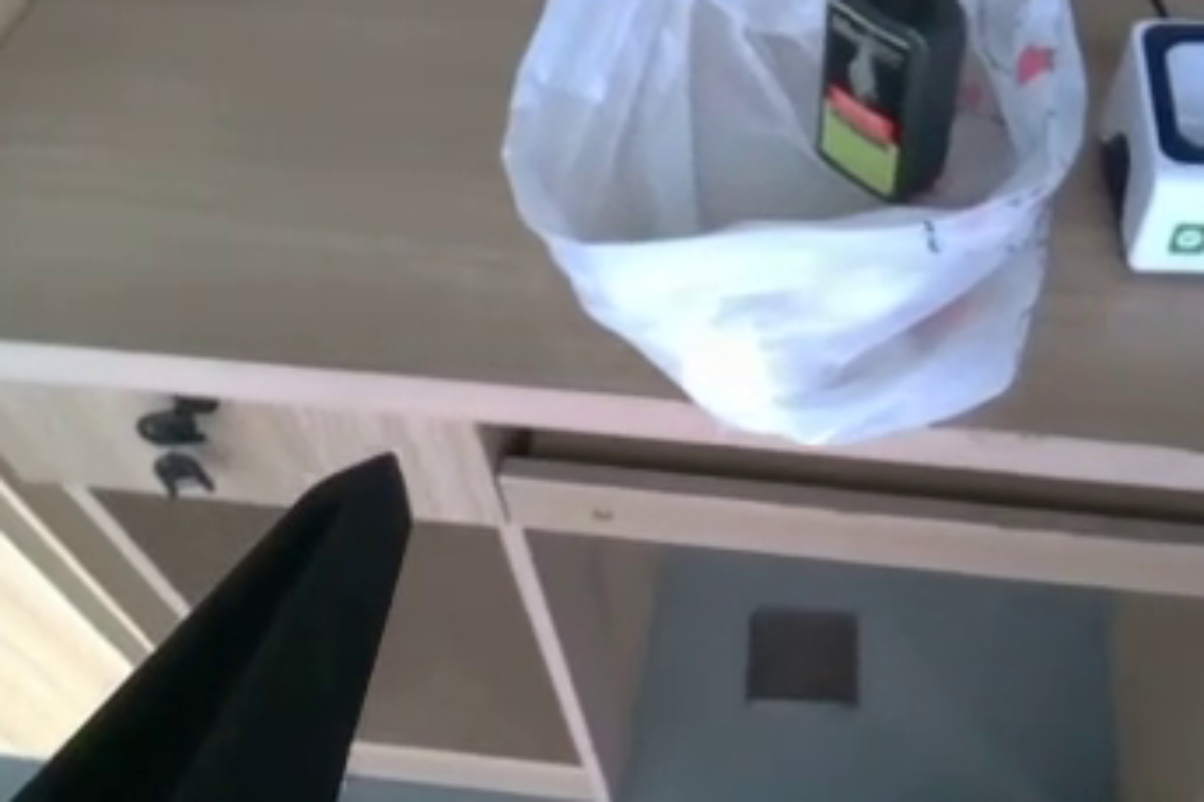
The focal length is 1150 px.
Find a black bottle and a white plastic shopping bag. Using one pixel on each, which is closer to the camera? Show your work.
Black bottle: pixel (887, 57), depth: about 51.6 cm
White plastic shopping bag: pixel (792, 183), depth: about 58.4 cm
Depths: 51.6 < 58.4
Closer to the camera: black bottle
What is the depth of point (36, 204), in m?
0.571
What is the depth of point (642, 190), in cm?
56.9
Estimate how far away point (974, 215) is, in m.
0.462
